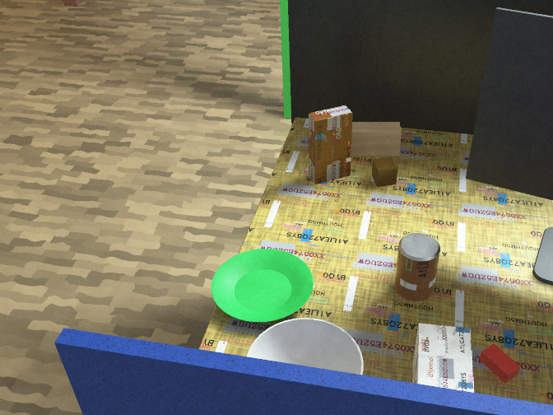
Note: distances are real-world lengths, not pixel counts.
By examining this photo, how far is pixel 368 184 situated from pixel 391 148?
12.9cm

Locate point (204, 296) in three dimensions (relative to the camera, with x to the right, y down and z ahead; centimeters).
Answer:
(-23.0, 28.3, 208.6)

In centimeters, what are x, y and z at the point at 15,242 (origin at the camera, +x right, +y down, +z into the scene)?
(-91.8, 12.3, 233.0)

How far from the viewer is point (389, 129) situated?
1.516 meters

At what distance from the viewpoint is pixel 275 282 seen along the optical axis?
123.1 cm

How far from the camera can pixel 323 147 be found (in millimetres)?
1417

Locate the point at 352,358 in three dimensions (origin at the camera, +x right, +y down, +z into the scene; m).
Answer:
(0.122, 0.242, 1.032)

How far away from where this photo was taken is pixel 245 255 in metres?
1.270

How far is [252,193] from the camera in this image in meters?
2.494

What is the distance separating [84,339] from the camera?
679 millimetres

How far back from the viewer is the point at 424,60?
152.0cm

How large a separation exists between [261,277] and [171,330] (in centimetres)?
82.9

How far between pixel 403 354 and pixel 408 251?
177 millimetres

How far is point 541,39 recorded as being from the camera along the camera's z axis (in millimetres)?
1024

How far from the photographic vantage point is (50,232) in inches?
93.09

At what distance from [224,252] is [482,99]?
4.217ft

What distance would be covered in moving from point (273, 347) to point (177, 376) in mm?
419
